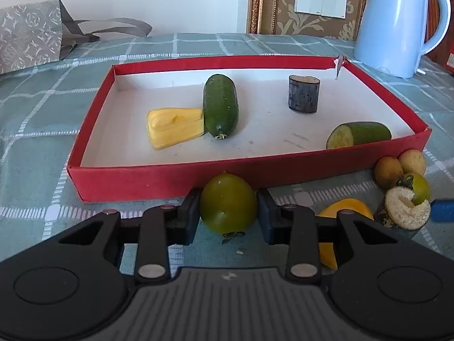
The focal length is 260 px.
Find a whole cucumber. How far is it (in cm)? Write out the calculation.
Location: (220, 104)
Edge pixels: (202, 106), (238, 106)
Size in pixels = 238 − 202 = 36 px
Physical size ≈ 3.2 cm
Distance = focal length × physical size ÷ size in pixels = 260 × 3.2 ÷ 36 = 23.1 cm
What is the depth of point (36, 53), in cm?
36.3
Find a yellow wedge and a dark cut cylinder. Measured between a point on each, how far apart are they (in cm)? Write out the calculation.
Yellow wedge: pixel (173, 127), depth ≈ 20.3 cm
Dark cut cylinder: pixel (303, 92), depth ≈ 27.0 cm
Offset in the image plane ≈ 13.0 cm
Depth offset = 27.0 − 20.3 = 6.7 cm
Distance = √(offset in the image plane² + depth offset²) = √(13.0² + 6.7²) = 14.6 cm
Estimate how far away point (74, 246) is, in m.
0.064
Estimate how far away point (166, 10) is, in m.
0.669
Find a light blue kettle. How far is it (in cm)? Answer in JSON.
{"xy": [399, 19], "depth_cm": 40.1}
